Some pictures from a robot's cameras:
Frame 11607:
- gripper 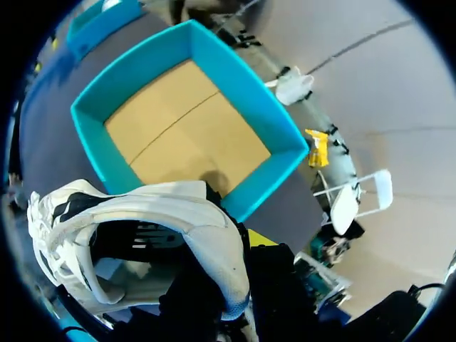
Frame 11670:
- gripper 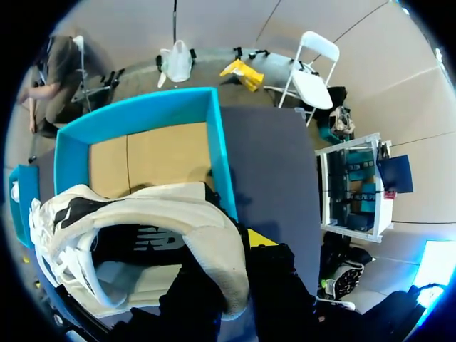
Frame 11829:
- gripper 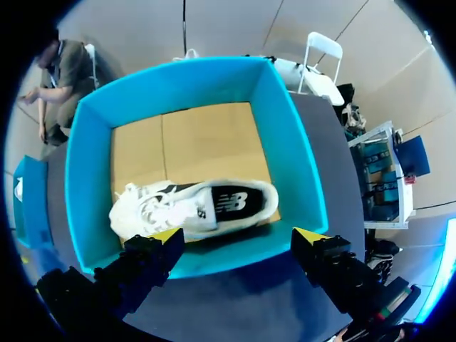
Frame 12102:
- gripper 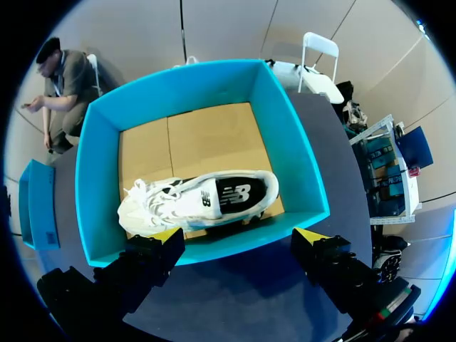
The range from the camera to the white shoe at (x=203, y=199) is 7.5 inches.
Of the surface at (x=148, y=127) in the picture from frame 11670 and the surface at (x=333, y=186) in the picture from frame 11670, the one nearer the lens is the surface at (x=148, y=127) in the picture from frame 11670.
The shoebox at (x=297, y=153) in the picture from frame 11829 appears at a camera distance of 8.2 inches.
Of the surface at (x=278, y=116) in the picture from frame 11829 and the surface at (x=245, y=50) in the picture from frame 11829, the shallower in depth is the surface at (x=278, y=116) in the picture from frame 11829.
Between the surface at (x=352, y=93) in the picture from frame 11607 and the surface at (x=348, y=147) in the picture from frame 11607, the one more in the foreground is the surface at (x=352, y=93) in the picture from frame 11607.
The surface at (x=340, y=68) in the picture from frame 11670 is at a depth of 46.7 inches.
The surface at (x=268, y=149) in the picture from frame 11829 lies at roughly 11.7 inches from the camera.
